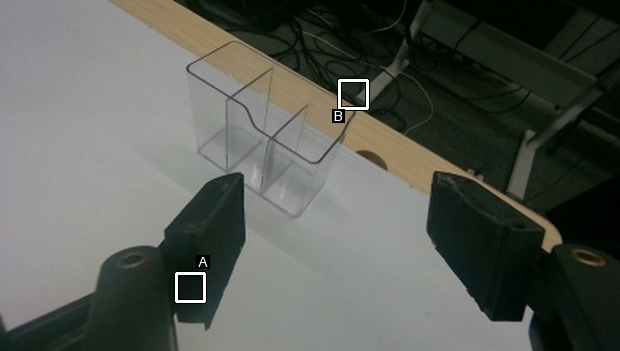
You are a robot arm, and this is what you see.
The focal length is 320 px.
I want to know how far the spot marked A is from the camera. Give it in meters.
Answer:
From the look of it, the spot marked A is 0.069 m from the camera.
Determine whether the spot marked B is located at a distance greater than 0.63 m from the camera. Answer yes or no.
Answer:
yes
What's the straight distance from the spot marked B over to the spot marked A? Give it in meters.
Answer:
The distance separating the spot marked B and the spot marked A is roughly 1.500 m.
